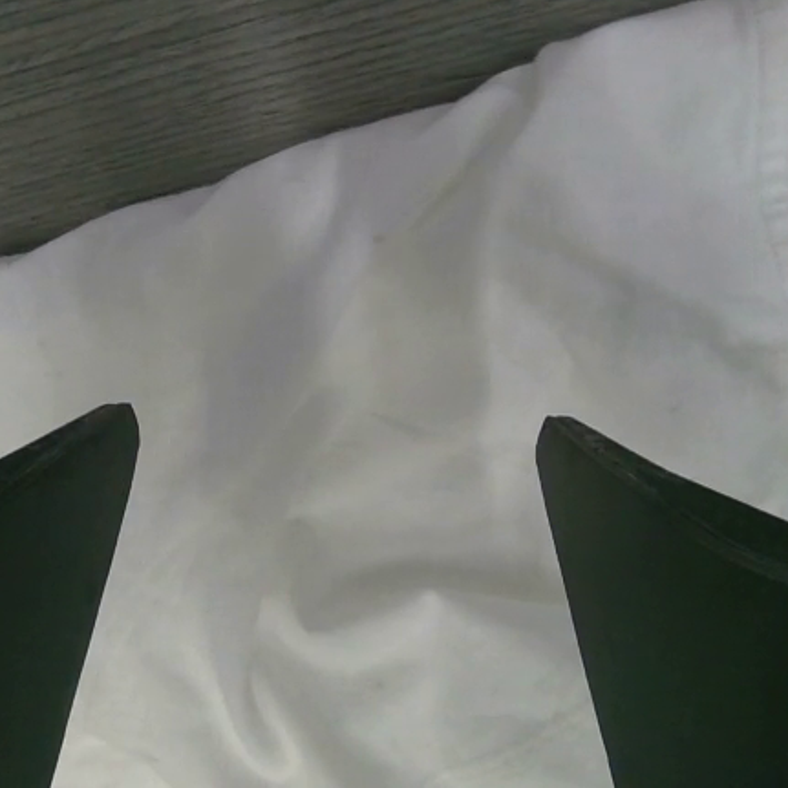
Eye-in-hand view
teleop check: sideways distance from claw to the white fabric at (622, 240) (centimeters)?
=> 7.1 cm to the right.
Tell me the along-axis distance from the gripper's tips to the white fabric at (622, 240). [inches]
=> 2.1 in.
